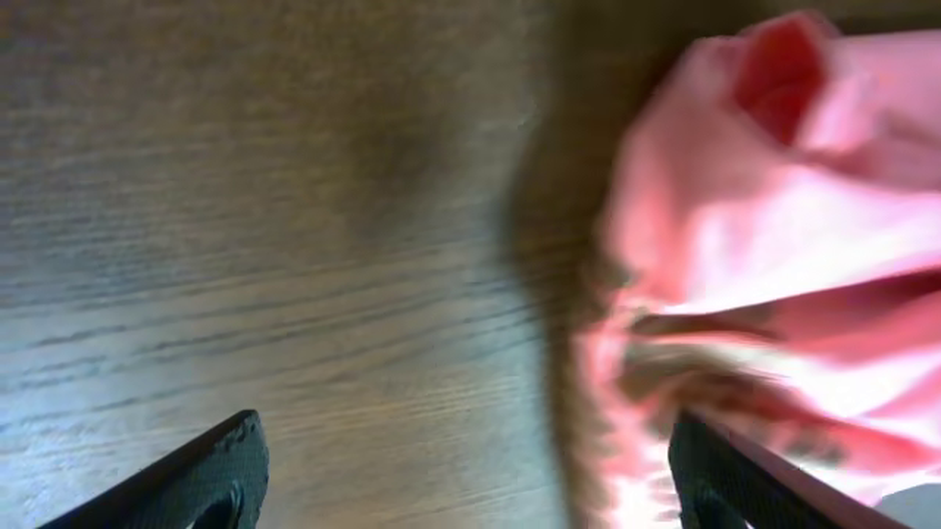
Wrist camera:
In the wrist camera view, aligning the jaws with the pink fabric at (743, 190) takes a move of seven centimetres right and four centimetres up.
The camera is separated from the pink fabric by twelve centimetres.
